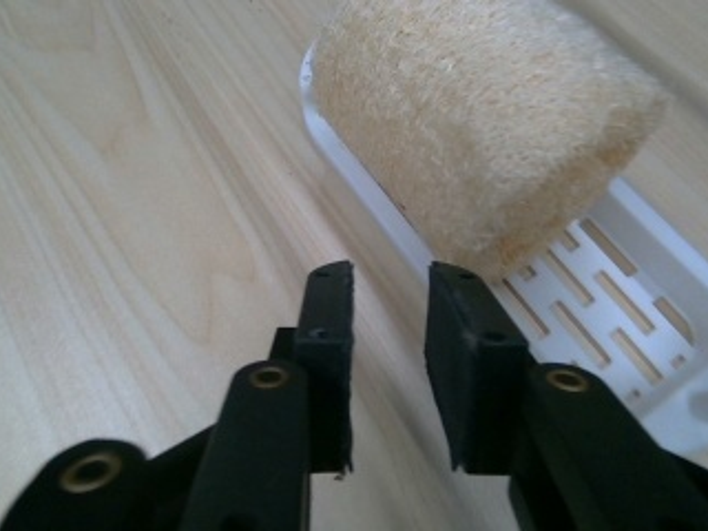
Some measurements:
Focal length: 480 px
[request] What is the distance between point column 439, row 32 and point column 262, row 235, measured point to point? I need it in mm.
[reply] 80
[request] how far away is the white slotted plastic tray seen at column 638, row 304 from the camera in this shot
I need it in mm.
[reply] 146
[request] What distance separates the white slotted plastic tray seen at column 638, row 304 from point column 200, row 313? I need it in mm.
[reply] 133
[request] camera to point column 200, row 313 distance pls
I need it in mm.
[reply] 146
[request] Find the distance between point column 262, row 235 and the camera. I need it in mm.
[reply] 157
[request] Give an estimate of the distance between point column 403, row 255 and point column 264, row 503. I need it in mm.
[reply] 111
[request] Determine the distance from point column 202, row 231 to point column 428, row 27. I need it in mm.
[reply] 92
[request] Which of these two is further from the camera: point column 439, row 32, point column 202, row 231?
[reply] point column 202, row 231
